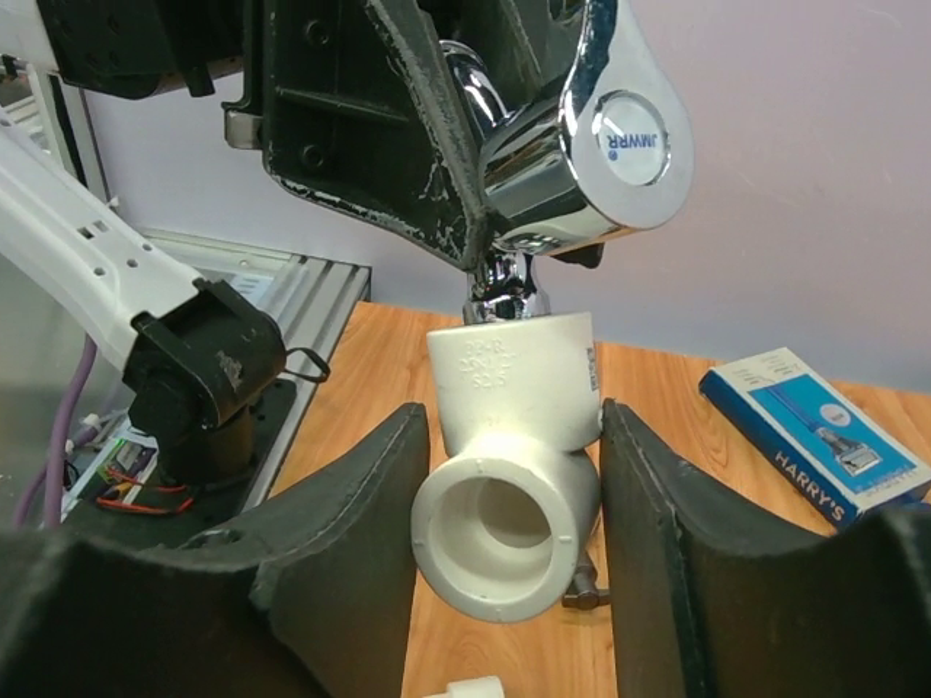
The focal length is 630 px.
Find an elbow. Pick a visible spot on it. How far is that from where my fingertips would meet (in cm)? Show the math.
Where the fingertips would meet: at (488, 421), depth ≈ 14.9 cm
Elbow: at (511, 438), depth ≈ 12.3 cm
Forward = object depth - fingertip depth = 12.3 - 14.9 = -2.6 cm
Right of the fingertips ≈ 0.6 cm
Down from the fingertips ≈ 0.0 cm
Straight-line distance = sqrt(forward^2 + right^2 + down^2) = sqrt((-2.6)^2 + 0.6^2 + 0.0^2) = 2.7 cm
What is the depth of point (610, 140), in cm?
9.8
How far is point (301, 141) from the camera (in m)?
0.16
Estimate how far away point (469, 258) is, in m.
0.12
